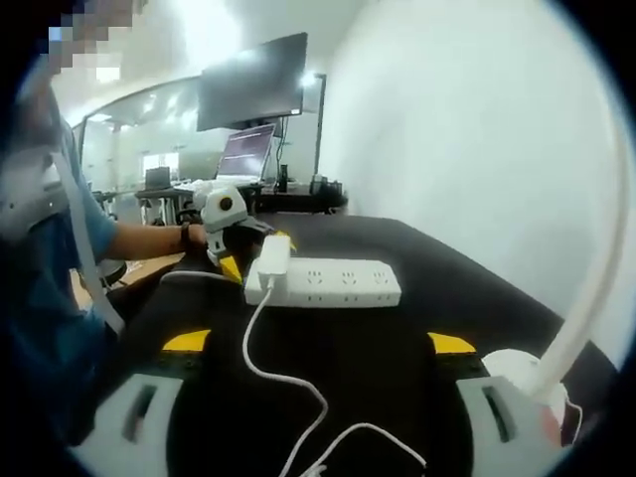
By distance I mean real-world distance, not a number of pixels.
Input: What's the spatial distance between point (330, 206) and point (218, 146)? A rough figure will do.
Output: roughly 2.2 metres
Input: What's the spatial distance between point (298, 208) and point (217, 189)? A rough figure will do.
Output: roughly 1.2 metres
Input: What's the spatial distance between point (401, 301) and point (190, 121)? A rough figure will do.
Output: roughly 3.5 metres
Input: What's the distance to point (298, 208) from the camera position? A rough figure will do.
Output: roughly 1.5 metres
